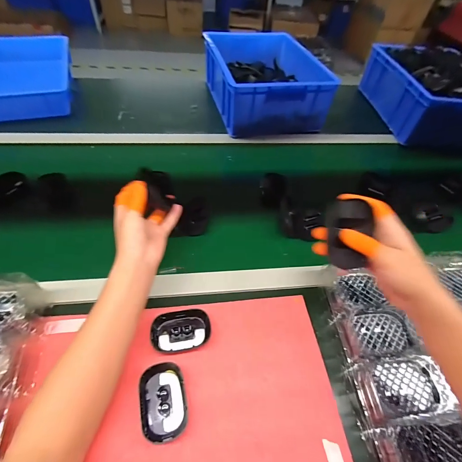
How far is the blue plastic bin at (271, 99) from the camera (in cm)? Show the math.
Opposite edges: (206, 82), (339, 82)
Real size ≈ 42.1 cm
Size in the image = 339 - 206 = 133 px
Focal length ≈ 280 px
Distance from the camera = focal length · real size / size in the image = 280 · 42.1 / 133 = 88.6 cm
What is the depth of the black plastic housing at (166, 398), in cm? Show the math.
Opposite edges: (158, 363), (167, 442)
Real size ≈ 10.5 cm
Size in the image = √((167 - 158)² + (442 - 363)²) = 80 px
Distance from the camera = focal length · real size / size in the image = 280 · 10.5 / 80 = 36.8 cm
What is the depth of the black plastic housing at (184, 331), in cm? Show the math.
Opposite edges: (150, 331), (210, 331)
Real size ≈ 9.3 cm
Size in the image = 210 - 150 = 60 px
Distance from the camera = focal length · real size / size in the image = 280 · 9.3 / 60 = 43.4 cm
